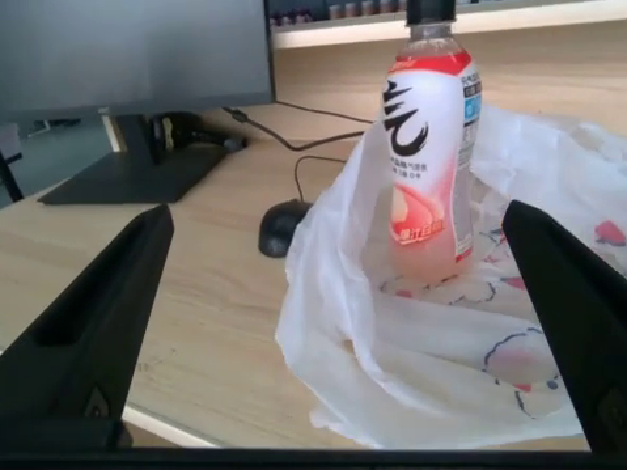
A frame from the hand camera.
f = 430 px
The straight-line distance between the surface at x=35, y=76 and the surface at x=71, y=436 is sixty-nine centimetres.
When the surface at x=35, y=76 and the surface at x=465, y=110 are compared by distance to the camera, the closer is the surface at x=465, y=110.
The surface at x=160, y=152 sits seventy centimetres from the camera.
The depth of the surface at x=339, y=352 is twenty-six centimetres.
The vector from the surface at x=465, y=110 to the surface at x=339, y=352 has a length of seventeen centimetres.
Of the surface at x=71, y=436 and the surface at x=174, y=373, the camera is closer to the surface at x=71, y=436.
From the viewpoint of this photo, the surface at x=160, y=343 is thirty-three centimetres away.
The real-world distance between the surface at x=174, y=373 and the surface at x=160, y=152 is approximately forty-eight centimetres.
